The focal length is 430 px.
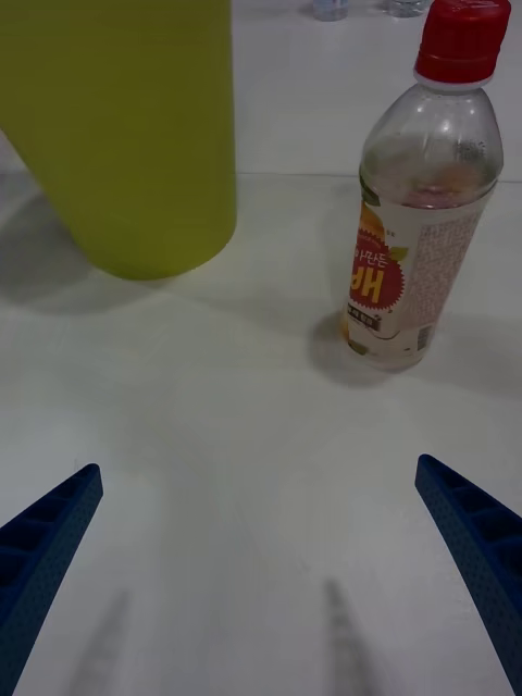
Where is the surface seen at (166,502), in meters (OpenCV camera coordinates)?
(-0.055, 0.092, 0.260)

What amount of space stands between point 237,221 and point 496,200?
0.252m

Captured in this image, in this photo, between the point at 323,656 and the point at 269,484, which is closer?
the point at 323,656

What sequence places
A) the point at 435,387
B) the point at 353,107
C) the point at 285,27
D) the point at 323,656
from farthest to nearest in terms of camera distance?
the point at 285,27, the point at 353,107, the point at 435,387, the point at 323,656

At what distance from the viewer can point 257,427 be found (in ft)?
0.942

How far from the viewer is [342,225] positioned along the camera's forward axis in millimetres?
402

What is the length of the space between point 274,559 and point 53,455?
0.526 ft

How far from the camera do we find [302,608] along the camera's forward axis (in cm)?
21.9

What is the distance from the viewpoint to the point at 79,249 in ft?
1.348

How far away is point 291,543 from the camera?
0.241m

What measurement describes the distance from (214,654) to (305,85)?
2.079 feet

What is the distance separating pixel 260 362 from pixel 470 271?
19.7cm

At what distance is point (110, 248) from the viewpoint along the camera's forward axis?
0.349 metres

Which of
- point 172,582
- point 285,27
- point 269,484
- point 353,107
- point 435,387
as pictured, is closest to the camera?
point 172,582

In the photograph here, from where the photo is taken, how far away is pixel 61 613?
8.82 inches

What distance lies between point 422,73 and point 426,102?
0.011 m

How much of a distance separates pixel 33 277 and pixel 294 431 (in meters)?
0.283

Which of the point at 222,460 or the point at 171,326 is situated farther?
the point at 171,326

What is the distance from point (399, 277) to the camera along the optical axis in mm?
237

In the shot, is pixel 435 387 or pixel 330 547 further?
pixel 435 387

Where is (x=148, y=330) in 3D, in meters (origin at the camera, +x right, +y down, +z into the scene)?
(-0.087, -0.017, 0.345)

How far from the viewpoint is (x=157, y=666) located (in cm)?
20.6

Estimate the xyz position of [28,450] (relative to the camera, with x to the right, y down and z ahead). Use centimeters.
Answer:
(-15.4, 6.7, 28.7)
